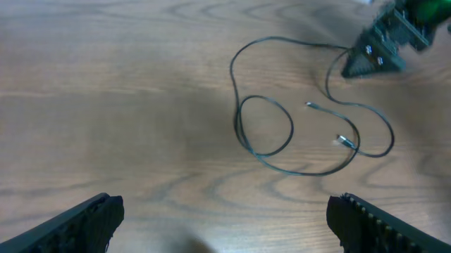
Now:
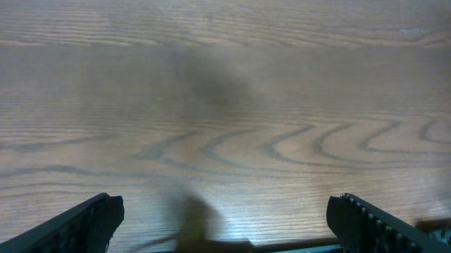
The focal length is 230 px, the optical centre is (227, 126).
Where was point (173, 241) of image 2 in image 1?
out of view
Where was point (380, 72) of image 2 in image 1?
[372, 109]
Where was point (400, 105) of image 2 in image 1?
[395, 140]
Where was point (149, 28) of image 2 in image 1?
[153, 76]
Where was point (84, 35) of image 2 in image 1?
[94, 85]
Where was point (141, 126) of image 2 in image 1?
[145, 169]
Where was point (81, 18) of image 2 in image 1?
[92, 70]
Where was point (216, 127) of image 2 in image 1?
[217, 168]
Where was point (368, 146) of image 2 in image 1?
[368, 182]
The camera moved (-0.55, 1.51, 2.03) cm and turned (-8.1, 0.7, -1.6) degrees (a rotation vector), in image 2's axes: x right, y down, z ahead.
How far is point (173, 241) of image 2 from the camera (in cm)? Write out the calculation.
In image 1: out of view, so can't triangulate
Depth by eye ≈ 35.8 cm
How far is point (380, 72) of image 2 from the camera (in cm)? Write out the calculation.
In image 1: (372, 109)
Lens distortion: small
Without the rotation = (372, 109) rotated by (8.1, -0.7, 1.6) degrees = (372, 80)
Parallax in x = 372 - 380 = -8 px, too small to triangulate
Depth by eye ≈ 49.7 cm
